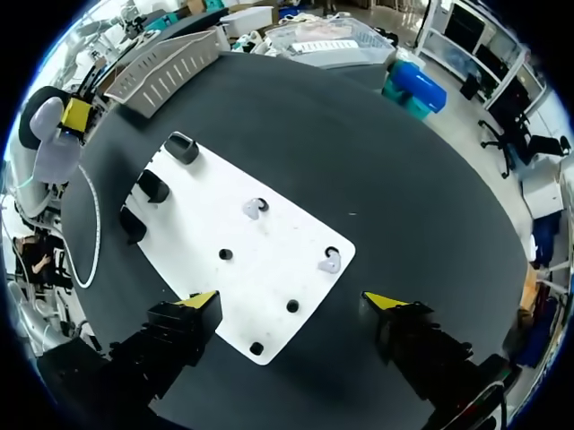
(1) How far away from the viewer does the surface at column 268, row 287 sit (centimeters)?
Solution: About 17.1 cm
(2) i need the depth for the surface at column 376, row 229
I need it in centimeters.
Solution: About 18.2 cm
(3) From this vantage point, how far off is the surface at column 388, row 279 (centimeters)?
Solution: About 17.1 cm
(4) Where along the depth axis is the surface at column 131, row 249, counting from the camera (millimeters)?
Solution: About 201 mm
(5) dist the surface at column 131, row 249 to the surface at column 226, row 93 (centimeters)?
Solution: About 28.5 cm
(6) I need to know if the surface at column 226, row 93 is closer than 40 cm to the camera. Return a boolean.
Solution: True
